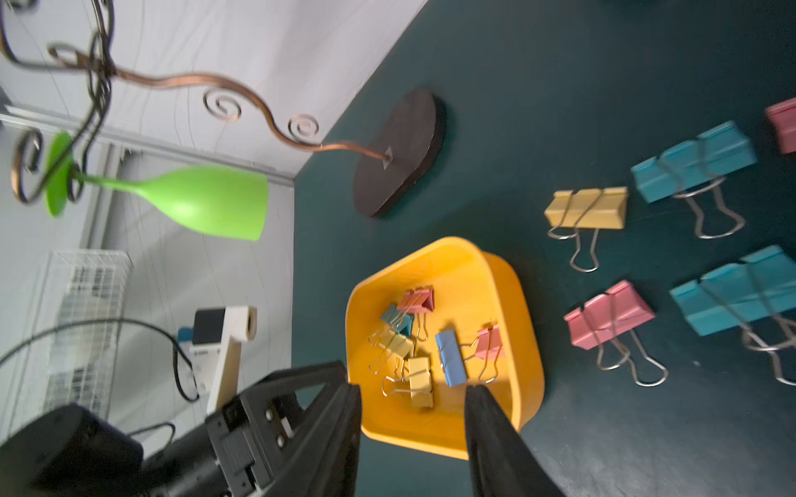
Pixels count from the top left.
* **fingertip-to-box @ column 517, row 300 distance (cm):** 18
